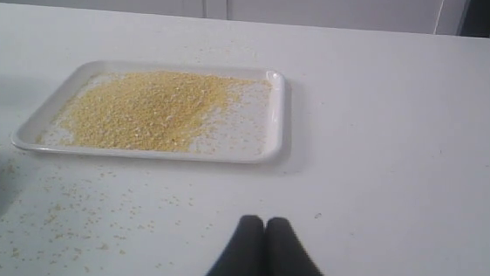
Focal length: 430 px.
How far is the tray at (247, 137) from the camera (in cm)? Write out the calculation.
Real span ≈ 26.8 cm
Opposite edges: (43, 104), (282, 117)
Span in pixels = √((282 − 43)² + (117 − 104)²) = 239 px
Distance from the camera = focal length × real span ÷ span in pixels = 430 × 26.8 ÷ 239 = 48.2 cm
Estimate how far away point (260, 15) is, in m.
0.93
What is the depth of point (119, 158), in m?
0.42
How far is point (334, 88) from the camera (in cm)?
53.2
